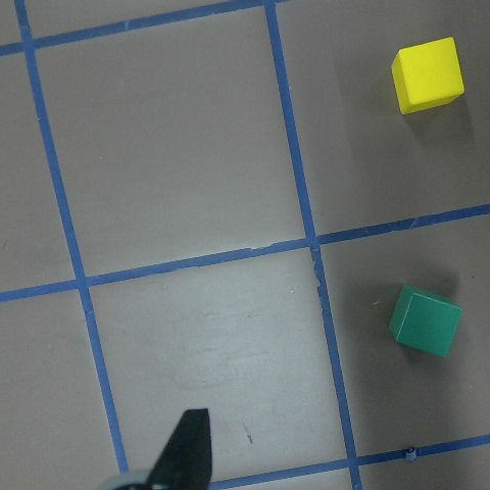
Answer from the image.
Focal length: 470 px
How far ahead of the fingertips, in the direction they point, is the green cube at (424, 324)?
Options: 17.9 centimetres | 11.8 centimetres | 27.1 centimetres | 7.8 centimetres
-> 27.1 centimetres
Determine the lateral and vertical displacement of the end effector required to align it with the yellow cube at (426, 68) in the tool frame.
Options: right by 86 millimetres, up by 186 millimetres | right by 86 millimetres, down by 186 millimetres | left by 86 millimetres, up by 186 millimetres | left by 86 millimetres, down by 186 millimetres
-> right by 86 millimetres, up by 186 millimetres
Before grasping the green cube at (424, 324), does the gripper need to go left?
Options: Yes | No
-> No
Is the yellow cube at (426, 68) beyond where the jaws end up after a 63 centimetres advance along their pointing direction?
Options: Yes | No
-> No
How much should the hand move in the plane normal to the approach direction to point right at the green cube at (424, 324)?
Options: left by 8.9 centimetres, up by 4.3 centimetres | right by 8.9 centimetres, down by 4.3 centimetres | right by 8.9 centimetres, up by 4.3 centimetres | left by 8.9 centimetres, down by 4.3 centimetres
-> right by 8.9 centimetres, down by 4.3 centimetres
